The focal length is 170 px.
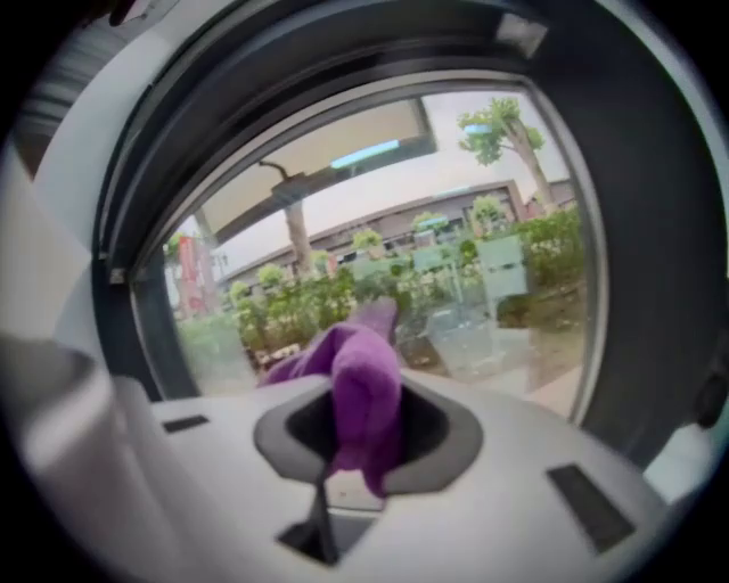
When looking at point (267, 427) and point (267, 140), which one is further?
point (267, 140)

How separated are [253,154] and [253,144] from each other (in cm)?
1.3

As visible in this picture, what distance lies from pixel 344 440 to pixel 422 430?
0.041 m

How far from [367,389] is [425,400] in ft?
0.086

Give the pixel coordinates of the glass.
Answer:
(478, 274)

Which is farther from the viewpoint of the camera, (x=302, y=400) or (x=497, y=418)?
(x=302, y=400)

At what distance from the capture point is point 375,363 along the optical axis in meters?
0.076

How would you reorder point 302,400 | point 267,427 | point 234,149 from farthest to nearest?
1. point 234,149
2. point 302,400
3. point 267,427

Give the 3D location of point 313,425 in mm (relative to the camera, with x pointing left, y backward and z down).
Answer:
(25, -65, 63)

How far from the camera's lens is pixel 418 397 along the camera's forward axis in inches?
2.74

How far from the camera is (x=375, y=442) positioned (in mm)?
70

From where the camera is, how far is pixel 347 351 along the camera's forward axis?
83 millimetres

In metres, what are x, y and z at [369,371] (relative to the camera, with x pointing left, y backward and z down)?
(-0.001, -0.072, 0.038)

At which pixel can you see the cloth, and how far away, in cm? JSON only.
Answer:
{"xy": [367, 377], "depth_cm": 7.2}

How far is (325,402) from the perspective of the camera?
7.4cm

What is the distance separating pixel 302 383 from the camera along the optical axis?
78 millimetres

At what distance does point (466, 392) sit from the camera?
0.063 metres

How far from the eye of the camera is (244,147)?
126 millimetres
